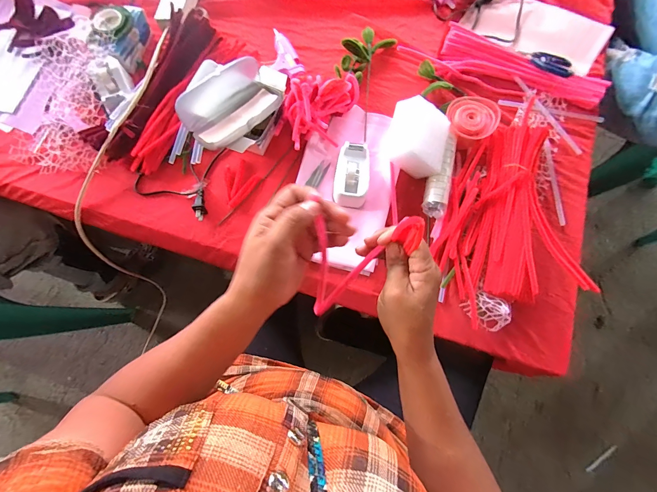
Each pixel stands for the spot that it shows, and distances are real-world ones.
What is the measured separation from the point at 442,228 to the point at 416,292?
256 mm

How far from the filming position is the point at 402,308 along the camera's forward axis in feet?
0.893

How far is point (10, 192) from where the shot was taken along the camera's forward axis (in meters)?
0.514

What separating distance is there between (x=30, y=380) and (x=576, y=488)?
1.683 meters

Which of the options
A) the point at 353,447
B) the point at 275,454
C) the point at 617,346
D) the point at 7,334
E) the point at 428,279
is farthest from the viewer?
the point at 617,346

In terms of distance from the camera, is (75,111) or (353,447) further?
(75,111)

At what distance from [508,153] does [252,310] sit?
489 mm

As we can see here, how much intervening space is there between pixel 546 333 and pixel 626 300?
0.807 metres

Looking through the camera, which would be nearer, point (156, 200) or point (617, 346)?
point (156, 200)

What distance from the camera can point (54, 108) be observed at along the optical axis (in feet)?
1.709

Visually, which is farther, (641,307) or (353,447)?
(641,307)

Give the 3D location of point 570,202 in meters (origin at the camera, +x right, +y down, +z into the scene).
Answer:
(0.410, -0.074, 0.517)

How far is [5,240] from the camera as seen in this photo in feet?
1.799

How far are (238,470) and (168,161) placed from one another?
1.566 feet

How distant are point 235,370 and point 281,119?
41.9 centimetres

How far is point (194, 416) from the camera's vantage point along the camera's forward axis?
0.228 m

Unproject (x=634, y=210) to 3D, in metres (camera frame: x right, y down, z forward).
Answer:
(1.075, -0.125, 1.070)

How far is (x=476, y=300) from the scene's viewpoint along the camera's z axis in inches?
18.26

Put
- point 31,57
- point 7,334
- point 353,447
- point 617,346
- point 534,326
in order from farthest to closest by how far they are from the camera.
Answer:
1. point 617,346
2. point 7,334
3. point 31,57
4. point 534,326
5. point 353,447

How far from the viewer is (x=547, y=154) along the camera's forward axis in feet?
1.775

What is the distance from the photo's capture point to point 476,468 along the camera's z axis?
297mm

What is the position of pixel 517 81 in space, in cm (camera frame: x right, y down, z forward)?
(35.2, -30.8, 56.9)

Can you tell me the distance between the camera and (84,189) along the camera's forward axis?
0.501 metres
